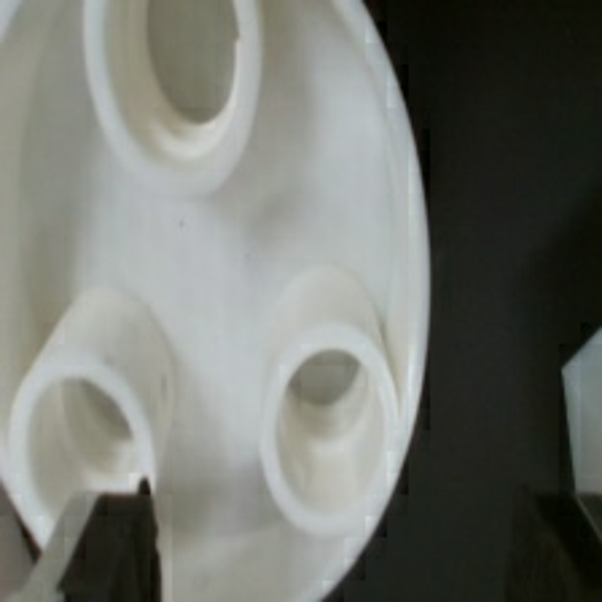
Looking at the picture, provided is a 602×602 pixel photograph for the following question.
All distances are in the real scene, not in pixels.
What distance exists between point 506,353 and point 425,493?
36 mm

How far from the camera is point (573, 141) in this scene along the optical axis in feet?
0.379

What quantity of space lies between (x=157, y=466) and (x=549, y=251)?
113 mm

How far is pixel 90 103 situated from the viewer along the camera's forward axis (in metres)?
0.104

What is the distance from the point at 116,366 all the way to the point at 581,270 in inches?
5.00

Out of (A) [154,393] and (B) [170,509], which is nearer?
(A) [154,393]

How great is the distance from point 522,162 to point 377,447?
6.0 cm

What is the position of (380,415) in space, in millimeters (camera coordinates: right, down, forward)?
(18, 16, 104)

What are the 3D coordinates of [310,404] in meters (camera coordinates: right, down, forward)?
(0.002, 0.018, 0.128)

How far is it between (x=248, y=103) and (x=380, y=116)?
37 millimetres

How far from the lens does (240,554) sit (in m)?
0.126

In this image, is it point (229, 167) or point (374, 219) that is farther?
point (374, 219)

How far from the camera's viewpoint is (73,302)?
11.3 cm

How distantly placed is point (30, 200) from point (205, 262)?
0.143ft

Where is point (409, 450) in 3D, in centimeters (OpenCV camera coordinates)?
(3.4, 2.8, 13.6)

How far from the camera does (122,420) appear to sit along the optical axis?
12.5 centimetres

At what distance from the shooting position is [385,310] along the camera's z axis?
0.379ft

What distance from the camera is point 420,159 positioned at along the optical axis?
0.379ft

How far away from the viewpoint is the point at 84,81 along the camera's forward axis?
4.04 inches

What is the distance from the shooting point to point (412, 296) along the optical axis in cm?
9.6
